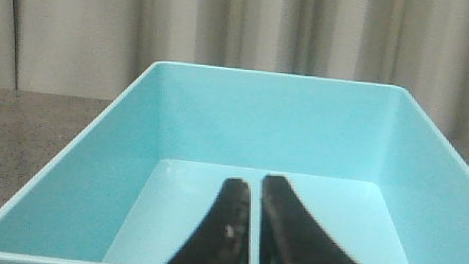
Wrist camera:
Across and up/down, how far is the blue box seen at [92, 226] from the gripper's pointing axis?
10.2 centimetres left / 12.8 centimetres down
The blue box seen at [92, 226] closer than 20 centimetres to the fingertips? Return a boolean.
false
